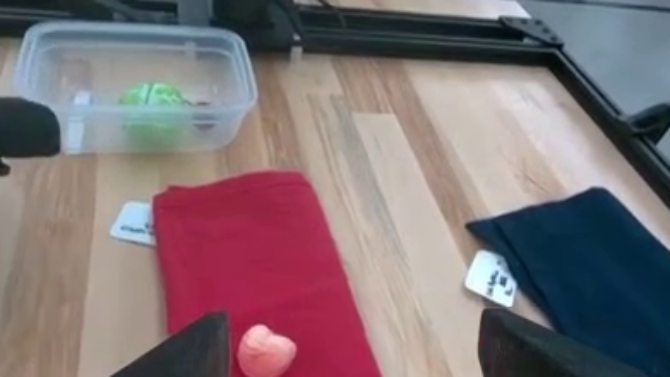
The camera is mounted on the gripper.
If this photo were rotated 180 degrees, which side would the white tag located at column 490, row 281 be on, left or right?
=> left
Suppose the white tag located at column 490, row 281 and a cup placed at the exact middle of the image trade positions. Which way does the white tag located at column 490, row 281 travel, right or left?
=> left
